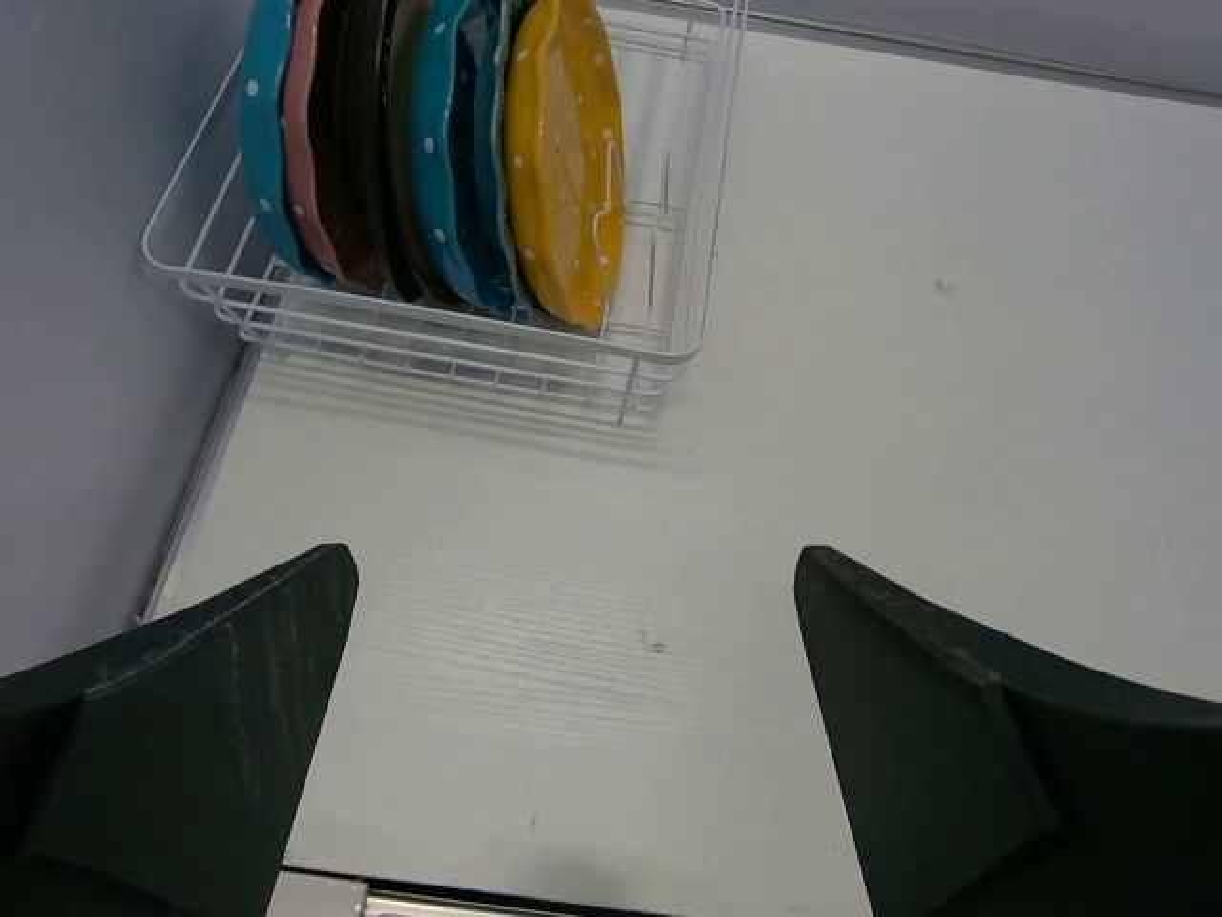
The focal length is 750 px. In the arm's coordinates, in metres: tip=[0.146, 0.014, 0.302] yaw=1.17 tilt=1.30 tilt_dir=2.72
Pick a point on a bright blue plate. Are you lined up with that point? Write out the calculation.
Bright blue plate: pixel (270, 33)
Spot straight below the gripper: (552, 712)
Offset right in the image ≈ -0.147 m
Offset up in the image ≈ 0.285 m
Image right, in the arm's axes = (cos(yaw), sin(yaw)) = (cos(1.17), sin(1.17)) = (0.390, 0.921)
Image up, in the arm's axes = (-sin(yaw), cos(yaw)) = (-0.921, 0.390)
Move = offset right * image right + offset up * image up = -0.147 * (0.390, 0.921) + 0.285 * (-0.921, 0.390) = (-0.320, -0.024) m
New position = tip + move = (0.146, 0.014) + (-0.320, -0.024) = (-0.174, -0.010) m
Length of the move = sqrt((-0.320)^2 + (-0.024)^2) = 0.321 m
Lined up (within 0.02 m)? 0.321 >= 0.02, so no
